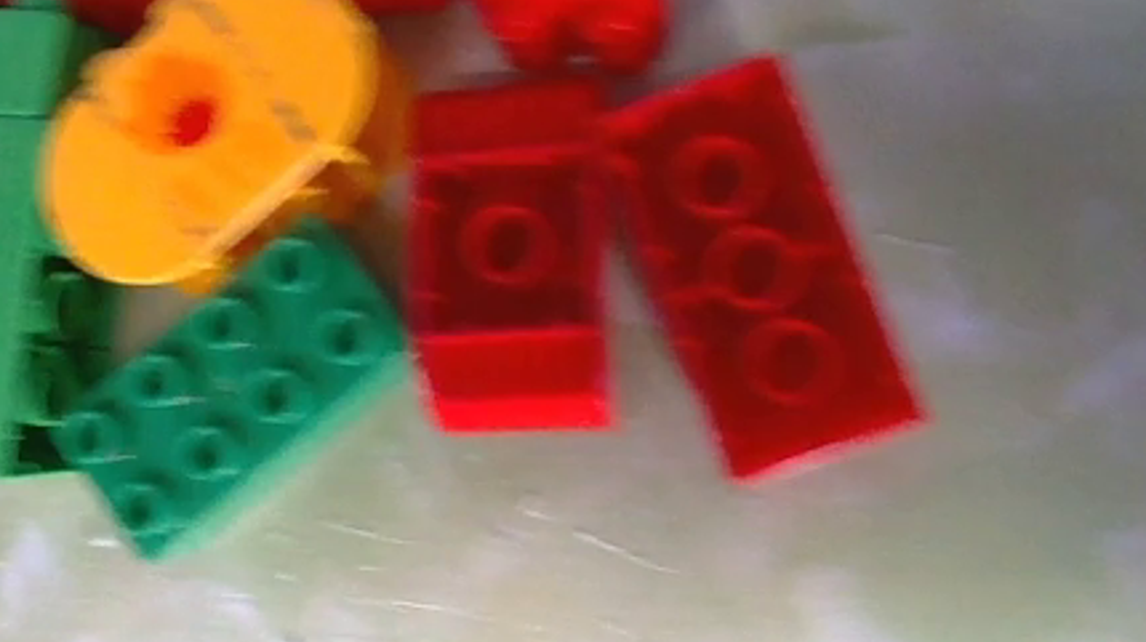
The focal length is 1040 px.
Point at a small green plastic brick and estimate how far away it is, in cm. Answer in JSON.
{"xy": [278, 360], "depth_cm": 18.0}
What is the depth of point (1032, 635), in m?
0.175
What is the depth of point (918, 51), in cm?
18.5
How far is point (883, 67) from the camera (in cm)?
18.6
